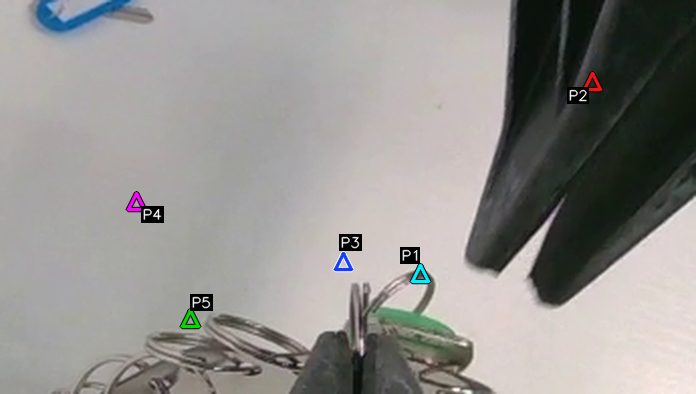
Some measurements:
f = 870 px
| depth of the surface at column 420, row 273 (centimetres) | 33.3 |
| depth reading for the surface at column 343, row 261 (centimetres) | 34.1 |
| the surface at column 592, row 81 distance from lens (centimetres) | 13.8 |
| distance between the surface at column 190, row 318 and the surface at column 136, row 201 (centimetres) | 5.6 |
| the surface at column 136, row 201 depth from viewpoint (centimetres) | 34.8 |
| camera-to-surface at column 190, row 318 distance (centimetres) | 32.2 |
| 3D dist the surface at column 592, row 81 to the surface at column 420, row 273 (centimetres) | 20.1 |
